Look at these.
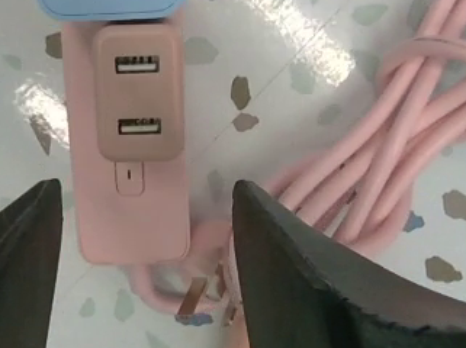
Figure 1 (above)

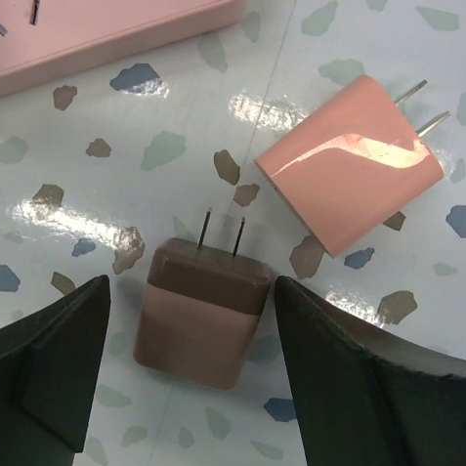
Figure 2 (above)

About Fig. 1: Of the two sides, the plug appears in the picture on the left.
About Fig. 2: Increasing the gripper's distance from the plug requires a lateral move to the left.
